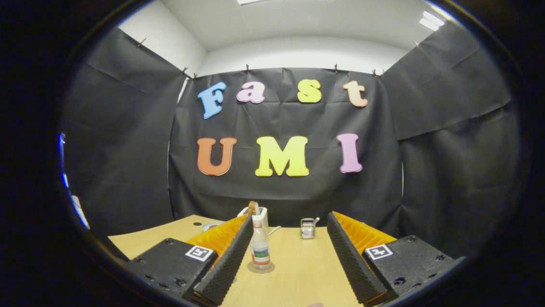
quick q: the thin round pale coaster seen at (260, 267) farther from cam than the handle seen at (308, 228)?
No.
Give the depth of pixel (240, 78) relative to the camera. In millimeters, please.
It's 1298mm away.
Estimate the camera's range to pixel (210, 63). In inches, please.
Looks like 77.8in.
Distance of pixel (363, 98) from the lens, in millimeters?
It's roughly 1027mm from the lens.
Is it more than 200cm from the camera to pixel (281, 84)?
No.
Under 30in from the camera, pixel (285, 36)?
No.
